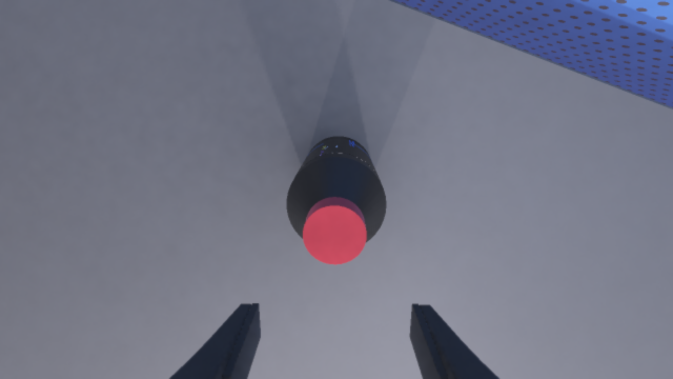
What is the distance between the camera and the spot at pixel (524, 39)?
423 millimeters
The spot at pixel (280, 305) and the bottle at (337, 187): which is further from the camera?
the spot at pixel (280, 305)
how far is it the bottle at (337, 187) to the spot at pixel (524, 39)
403 millimeters
